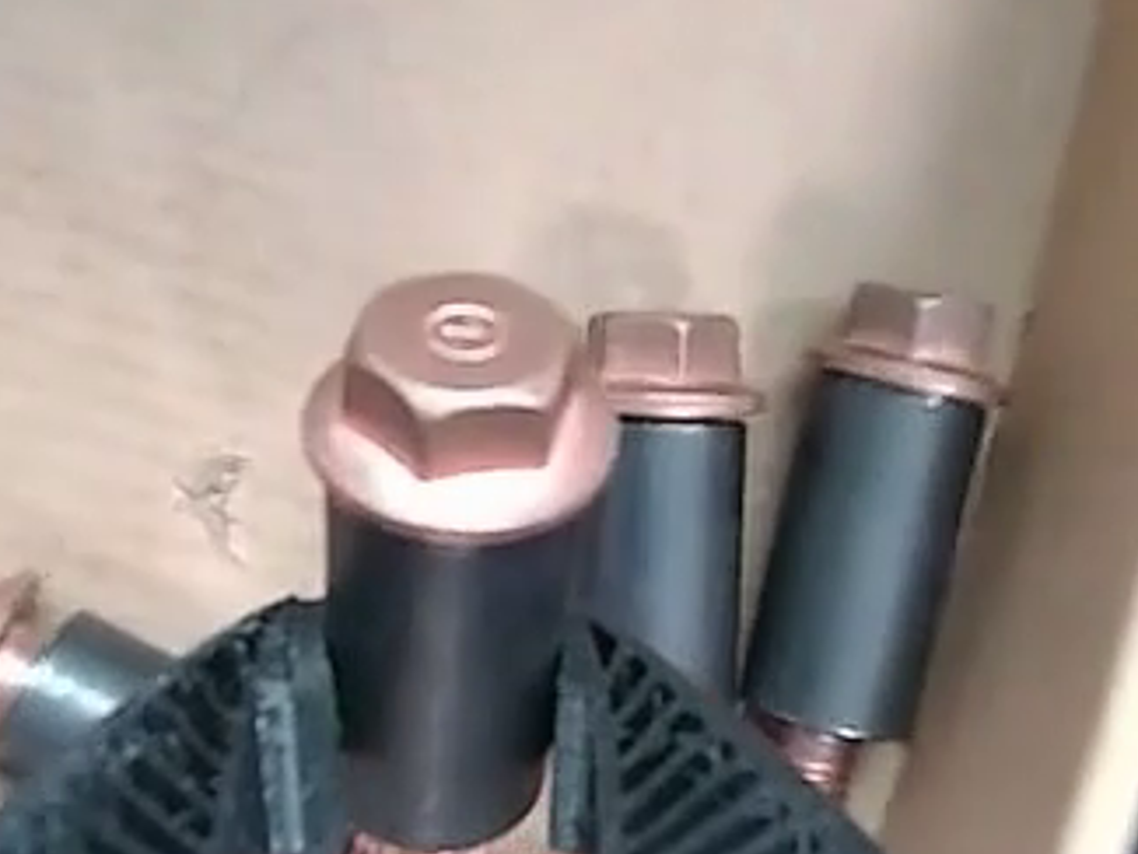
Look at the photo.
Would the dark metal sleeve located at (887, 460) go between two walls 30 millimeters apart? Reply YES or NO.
YES.
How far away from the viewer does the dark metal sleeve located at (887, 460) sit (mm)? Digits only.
155
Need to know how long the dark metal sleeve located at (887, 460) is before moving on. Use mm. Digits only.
34
